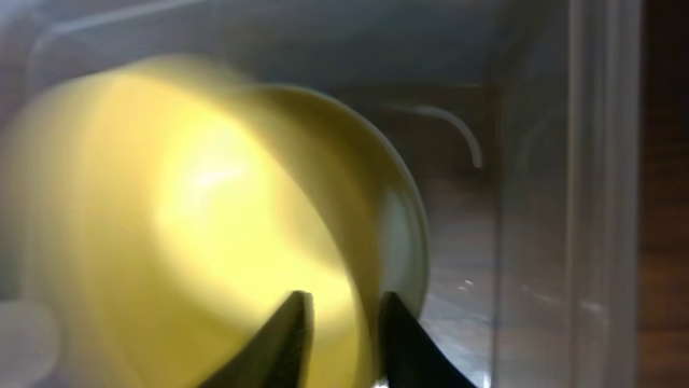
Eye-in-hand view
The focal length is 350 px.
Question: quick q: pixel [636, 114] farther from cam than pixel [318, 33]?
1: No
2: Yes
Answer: 1: No

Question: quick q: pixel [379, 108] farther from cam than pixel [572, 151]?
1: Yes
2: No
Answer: 1: Yes

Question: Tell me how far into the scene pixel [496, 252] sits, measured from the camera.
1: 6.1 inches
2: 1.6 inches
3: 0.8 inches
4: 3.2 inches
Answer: 1: 6.1 inches

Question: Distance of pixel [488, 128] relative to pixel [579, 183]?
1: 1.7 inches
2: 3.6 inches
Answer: 1: 1.7 inches

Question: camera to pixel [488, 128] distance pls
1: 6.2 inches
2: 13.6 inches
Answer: 1: 6.2 inches

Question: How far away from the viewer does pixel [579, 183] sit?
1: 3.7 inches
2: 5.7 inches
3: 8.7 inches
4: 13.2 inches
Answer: 2: 5.7 inches

